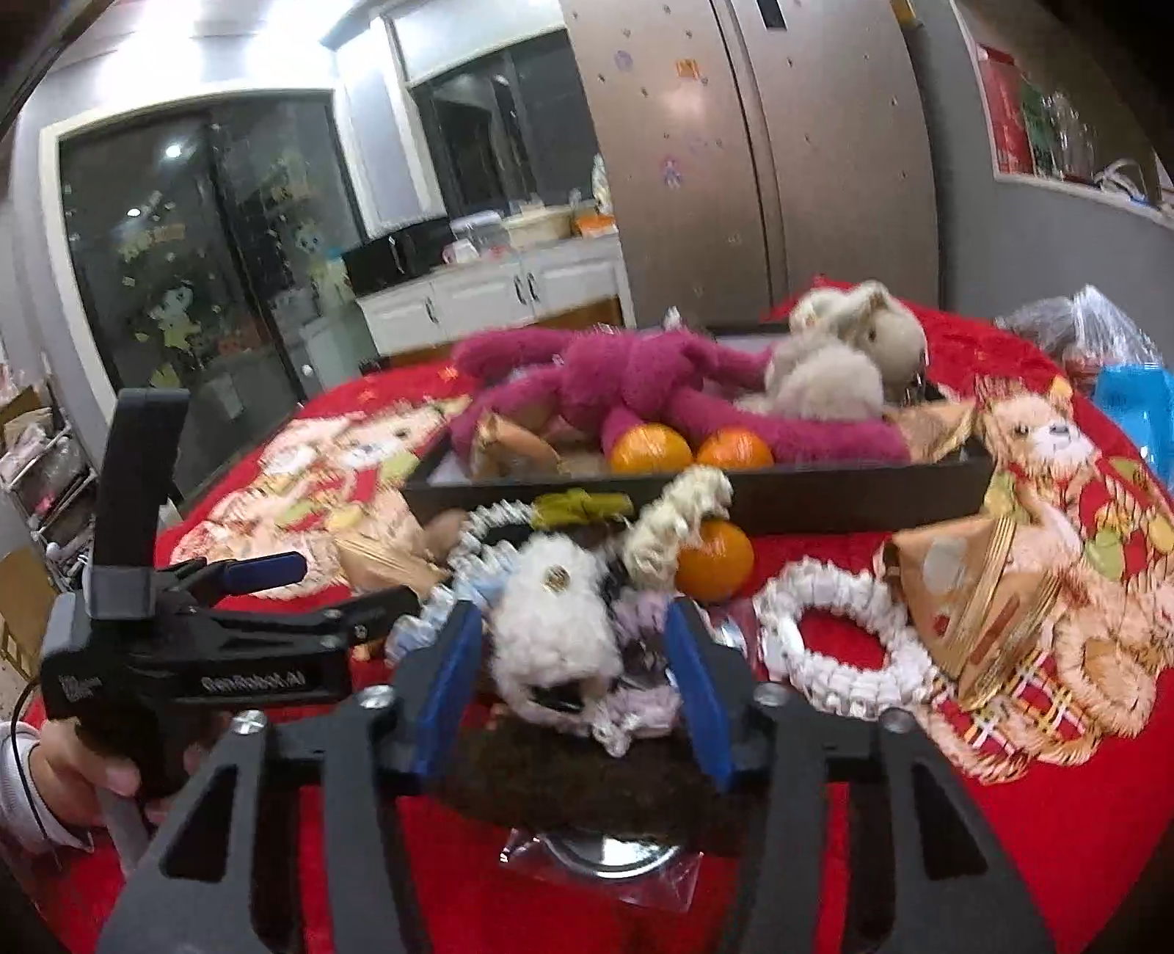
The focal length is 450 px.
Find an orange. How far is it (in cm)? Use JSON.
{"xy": [650, 448], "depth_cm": 20.8}
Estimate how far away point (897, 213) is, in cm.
75.8
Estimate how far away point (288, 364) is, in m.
1.626
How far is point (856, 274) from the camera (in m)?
0.904
